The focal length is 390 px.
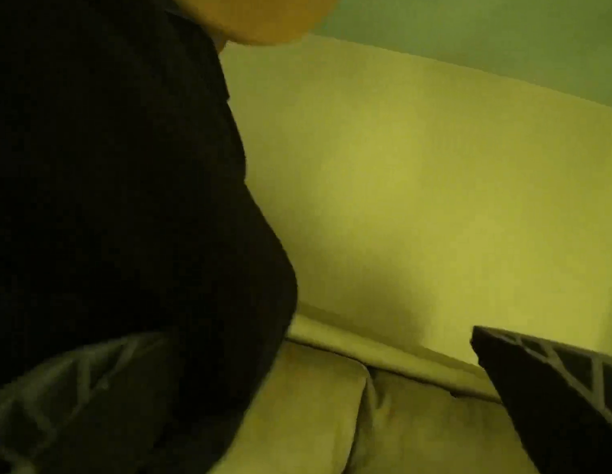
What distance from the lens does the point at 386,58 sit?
3.474 ft

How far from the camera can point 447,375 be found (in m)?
0.462

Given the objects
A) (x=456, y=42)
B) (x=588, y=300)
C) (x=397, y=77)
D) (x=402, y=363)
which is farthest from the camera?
(x=397, y=77)

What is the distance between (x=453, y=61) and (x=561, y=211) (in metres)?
0.491

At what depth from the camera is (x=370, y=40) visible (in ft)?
3.488

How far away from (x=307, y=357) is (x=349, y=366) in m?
0.049

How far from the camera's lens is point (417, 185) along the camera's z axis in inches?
37.62

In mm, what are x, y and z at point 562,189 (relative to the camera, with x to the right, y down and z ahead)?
(620, -115, 869)

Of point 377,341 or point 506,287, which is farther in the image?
point 506,287

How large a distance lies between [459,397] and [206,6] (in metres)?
0.473

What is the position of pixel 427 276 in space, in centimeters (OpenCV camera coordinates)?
(28.5, 9.5, 90.0)

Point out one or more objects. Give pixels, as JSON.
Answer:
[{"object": "jacket", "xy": [27, 163]}]

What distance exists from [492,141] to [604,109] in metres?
0.322

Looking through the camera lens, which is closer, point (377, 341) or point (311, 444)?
point (311, 444)

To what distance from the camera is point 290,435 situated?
0.370 m

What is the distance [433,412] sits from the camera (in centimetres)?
40.9

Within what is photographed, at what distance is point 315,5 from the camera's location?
0.362 meters

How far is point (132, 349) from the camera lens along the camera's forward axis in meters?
0.087
